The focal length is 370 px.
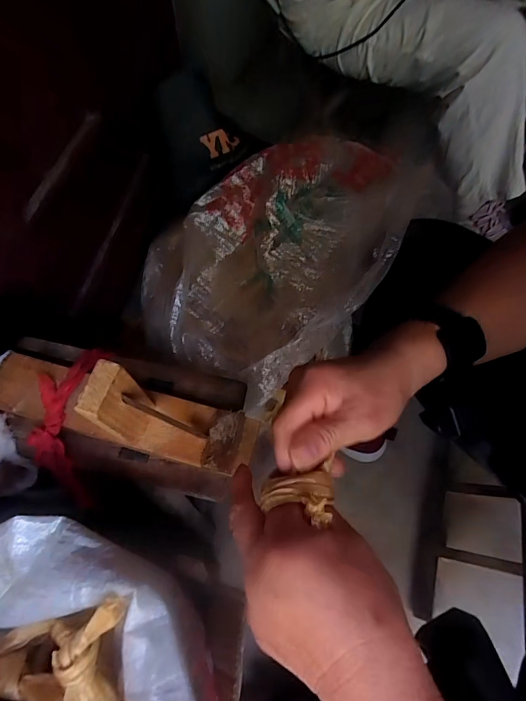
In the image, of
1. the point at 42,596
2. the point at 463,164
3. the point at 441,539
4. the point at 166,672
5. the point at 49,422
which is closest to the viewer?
the point at 166,672

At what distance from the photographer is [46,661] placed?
0.24 m

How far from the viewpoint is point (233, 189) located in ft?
1.56

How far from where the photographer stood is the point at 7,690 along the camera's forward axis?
0.22 metres

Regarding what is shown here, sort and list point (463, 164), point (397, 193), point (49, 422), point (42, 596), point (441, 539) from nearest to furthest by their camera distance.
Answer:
1. point (42, 596)
2. point (49, 422)
3. point (397, 193)
4. point (441, 539)
5. point (463, 164)

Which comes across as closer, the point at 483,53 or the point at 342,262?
the point at 342,262

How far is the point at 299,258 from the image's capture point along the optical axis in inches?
17.45

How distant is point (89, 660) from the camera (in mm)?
207

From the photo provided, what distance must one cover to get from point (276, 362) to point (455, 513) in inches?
18.59

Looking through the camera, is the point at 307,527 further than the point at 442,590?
No

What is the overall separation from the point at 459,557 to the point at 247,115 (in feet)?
4.35

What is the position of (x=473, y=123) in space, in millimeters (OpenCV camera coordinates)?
(401, -432, 736)

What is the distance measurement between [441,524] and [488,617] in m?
0.15

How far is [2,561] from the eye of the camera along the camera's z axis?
9.19 inches

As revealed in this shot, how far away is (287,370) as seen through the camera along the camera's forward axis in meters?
0.41

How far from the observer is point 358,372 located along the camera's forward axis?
0.25 meters

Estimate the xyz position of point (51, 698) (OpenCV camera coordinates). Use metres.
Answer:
(-0.126, 0.207, 0.212)

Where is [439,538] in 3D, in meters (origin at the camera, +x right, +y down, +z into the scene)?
(0.297, 0.320, 0.634)

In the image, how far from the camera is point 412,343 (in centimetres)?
28.0

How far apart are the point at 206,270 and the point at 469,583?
0.66 meters

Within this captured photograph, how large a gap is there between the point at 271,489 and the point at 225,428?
129mm

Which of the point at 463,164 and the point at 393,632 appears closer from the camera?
the point at 393,632

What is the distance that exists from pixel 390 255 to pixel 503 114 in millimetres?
581
